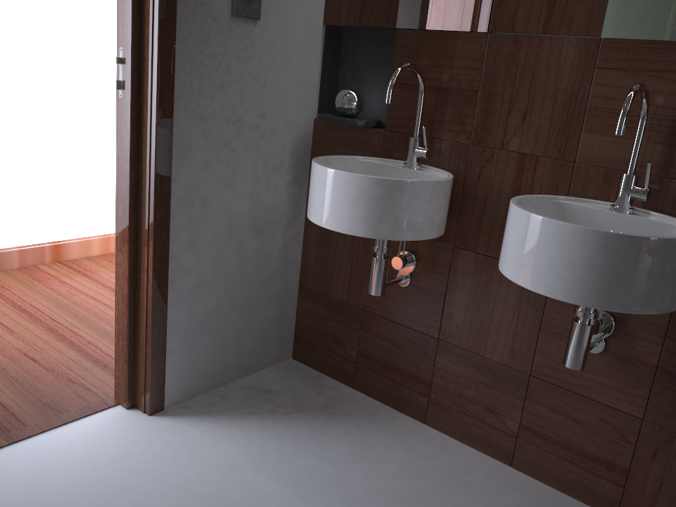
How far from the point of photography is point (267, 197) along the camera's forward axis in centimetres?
216

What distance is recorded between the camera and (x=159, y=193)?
180 centimetres

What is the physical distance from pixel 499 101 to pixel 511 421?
964mm

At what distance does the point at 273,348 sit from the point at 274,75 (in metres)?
1.01

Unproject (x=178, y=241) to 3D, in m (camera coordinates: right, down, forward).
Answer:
(-0.49, -0.04, 1.90)

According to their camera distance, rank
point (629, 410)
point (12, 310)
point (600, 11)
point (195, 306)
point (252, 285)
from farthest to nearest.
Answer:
1. point (12, 310)
2. point (252, 285)
3. point (195, 306)
4. point (629, 410)
5. point (600, 11)

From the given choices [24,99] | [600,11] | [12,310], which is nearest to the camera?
[600,11]

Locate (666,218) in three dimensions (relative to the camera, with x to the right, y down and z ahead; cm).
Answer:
(79, -9, 151)

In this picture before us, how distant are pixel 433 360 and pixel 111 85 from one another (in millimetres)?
2319

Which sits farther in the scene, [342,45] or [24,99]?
[24,99]

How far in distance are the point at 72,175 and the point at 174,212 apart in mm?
1678

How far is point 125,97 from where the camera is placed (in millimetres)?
1755

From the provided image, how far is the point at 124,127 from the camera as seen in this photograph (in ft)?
5.85

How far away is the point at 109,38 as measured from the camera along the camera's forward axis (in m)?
3.21

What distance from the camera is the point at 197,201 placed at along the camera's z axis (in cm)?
192

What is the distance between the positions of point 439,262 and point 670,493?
0.88 m

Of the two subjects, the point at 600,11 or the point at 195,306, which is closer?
the point at 600,11

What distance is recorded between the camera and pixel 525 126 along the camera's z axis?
174cm

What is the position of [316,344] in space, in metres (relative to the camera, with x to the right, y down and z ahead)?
(-0.08, 0.35, 2.39)

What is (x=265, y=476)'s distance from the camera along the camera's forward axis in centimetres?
177

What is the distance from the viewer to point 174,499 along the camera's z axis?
163cm

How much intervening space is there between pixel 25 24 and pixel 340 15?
1.69 metres
